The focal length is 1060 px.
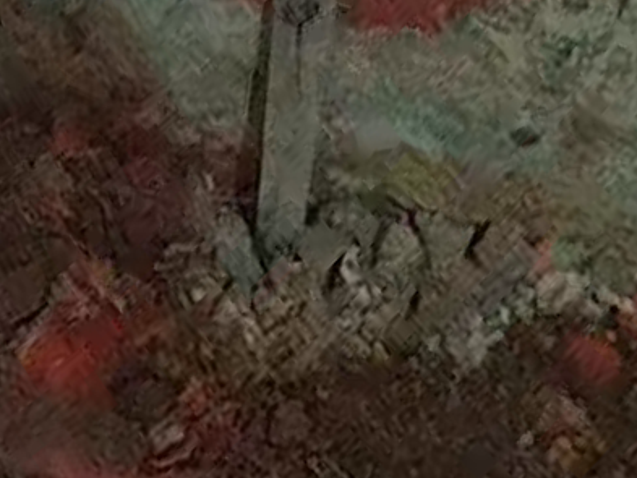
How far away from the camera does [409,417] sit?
884 mm

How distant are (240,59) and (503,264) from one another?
287 mm

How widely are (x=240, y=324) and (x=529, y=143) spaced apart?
0.922 ft

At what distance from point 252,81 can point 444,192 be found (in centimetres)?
19.5

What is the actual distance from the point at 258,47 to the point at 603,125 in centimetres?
26.3

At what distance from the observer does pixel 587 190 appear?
85.2cm

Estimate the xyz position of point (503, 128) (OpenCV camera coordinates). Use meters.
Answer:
(0.142, -0.085, 0.828)

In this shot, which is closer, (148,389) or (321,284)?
(148,389)

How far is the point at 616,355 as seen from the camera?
0.90m

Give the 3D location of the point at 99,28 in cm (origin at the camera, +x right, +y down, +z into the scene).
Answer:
(-17.5, -16.8, 83.8)

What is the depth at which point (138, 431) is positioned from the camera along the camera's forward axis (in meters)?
0.82

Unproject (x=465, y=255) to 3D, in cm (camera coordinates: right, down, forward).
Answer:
(12.6, 1.4, 92.0)

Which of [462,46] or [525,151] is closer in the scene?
[462,46]

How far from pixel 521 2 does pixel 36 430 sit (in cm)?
48.6

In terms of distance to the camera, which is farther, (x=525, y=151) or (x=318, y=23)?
(x=525, y=151)

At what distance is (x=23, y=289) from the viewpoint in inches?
36.03

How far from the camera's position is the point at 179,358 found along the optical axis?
86.7 cm

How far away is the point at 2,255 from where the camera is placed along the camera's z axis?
915 mm

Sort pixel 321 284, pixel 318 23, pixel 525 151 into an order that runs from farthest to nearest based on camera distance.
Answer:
pixel 321 284 > pixel 525 151 > pixel 318 23

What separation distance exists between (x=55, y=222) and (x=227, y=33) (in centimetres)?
25.2

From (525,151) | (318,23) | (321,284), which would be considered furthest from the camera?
(321,284)

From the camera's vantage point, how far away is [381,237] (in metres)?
0.94

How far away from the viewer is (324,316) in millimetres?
914
